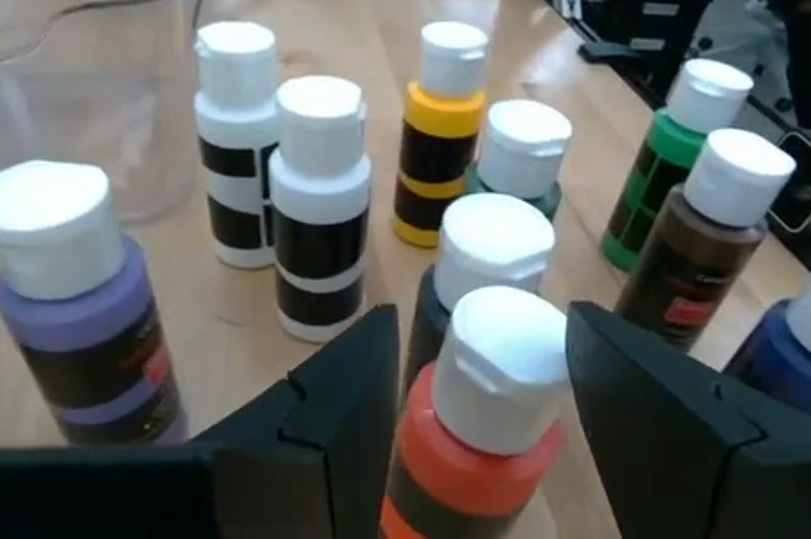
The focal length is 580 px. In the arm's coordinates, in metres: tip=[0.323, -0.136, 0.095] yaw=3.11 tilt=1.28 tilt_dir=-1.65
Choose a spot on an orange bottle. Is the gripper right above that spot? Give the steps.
Orange bottle: pixel (479, 433)
Spot straight below the gripper: (478, 324)
Gap right in the image ≈ 0.003 m
Gap up in the image ≈ -0.011 m
Image right, in the arm's axes = (cos(yaw), sin(yaw)) = (cos(3.11), sin(3.11)) = (-1.000, 0.032)
Image up, in the arm's axes = (-sin(yaw), cos(yaw)) = (-0.032, -1.000)
Move = gap right × image right + gap up × image up = 0.003 × (-1.000, 0.032) + (-0.011) × (-0.032, -1.000) = (-0.003, 0.011) m
Goal = tip + move = (0.323, -0.136) + (-0.003, 0.011) = (0.320, -0.125) m
Distance to move = √((-0.003)² + 0.011²) = 0.011 m
Lined up (within 0.02 m)? 0.011 < 0.02, so yes
